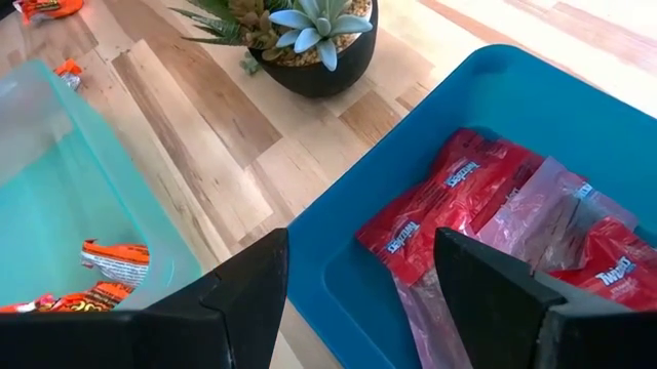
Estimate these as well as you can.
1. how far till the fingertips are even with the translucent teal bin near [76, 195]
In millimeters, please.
182
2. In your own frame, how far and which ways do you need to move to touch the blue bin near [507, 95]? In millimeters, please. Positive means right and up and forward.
(96, 35, 117)
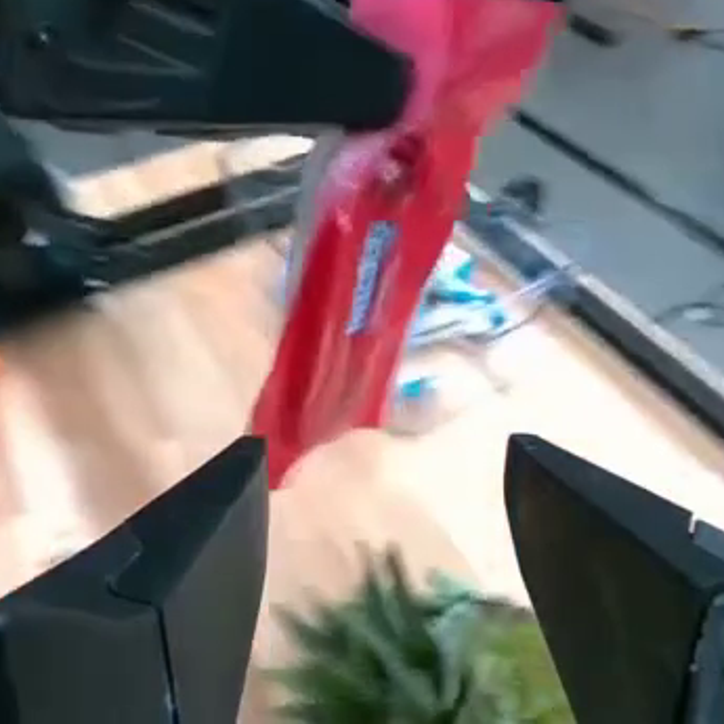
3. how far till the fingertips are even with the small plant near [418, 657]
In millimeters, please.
105
